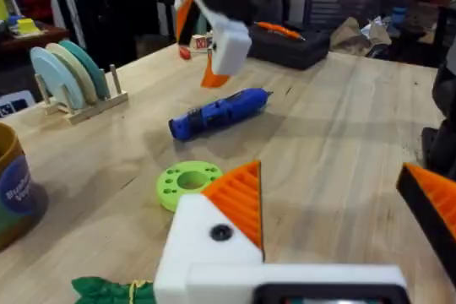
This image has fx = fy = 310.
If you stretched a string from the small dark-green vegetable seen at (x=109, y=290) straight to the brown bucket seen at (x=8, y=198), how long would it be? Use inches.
5.7 inches
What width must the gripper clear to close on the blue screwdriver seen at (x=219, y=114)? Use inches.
1.8 inches
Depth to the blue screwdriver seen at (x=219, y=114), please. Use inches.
20.7 inches
